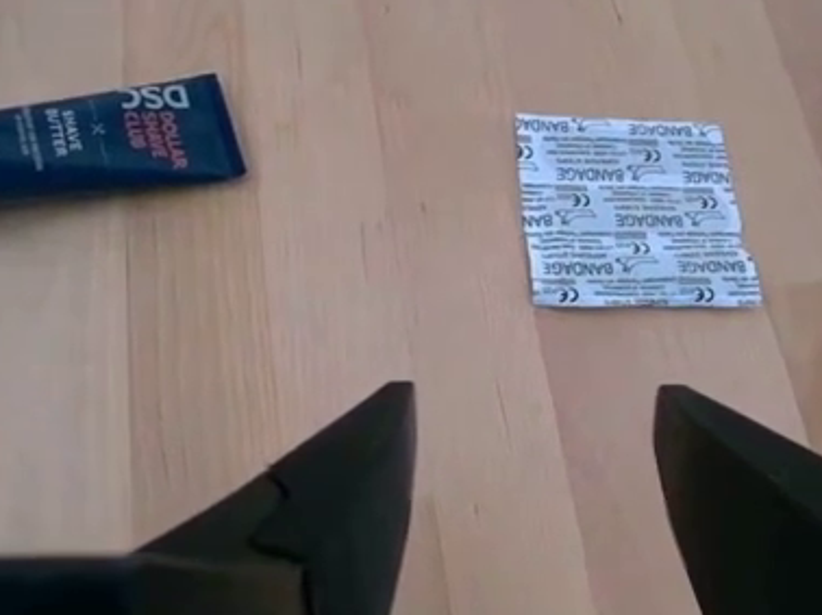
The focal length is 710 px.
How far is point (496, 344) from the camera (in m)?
0.25
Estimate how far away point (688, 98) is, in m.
0.30
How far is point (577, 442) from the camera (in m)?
0.25
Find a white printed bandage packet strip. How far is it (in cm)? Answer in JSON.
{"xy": [633, 214], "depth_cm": 28.0}
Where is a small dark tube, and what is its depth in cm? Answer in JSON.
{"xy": [135, 137], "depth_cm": 24.7}
